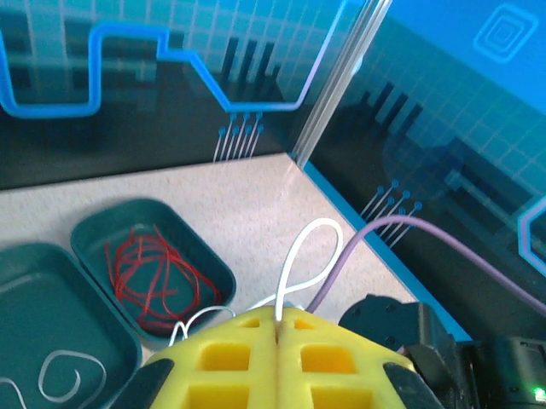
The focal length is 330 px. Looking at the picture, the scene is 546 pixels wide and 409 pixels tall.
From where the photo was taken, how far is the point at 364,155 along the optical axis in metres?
0.83

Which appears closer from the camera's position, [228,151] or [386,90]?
[386,90]

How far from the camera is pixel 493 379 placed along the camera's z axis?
238 mm

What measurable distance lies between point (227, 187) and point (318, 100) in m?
0.34

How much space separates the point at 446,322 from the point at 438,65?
542 mm

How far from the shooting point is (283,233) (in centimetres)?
72.0

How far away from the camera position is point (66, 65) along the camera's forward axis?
0.48 m

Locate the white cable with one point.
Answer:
(300, 256)

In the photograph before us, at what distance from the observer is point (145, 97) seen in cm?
58.9

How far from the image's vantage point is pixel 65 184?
61.0cm

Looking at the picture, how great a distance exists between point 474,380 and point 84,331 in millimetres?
456

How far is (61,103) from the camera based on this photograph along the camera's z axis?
0.52m

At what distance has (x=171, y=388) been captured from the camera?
55 millimetres

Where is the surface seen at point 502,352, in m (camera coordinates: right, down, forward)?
(0.172, 0.111, 0.246)

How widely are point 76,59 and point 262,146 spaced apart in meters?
0.48

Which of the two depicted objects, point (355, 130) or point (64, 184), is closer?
point (64, 184)

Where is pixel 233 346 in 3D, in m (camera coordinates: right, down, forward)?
(-0.008, 0.030, 0.070)

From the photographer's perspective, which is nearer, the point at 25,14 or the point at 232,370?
the point at 232,370
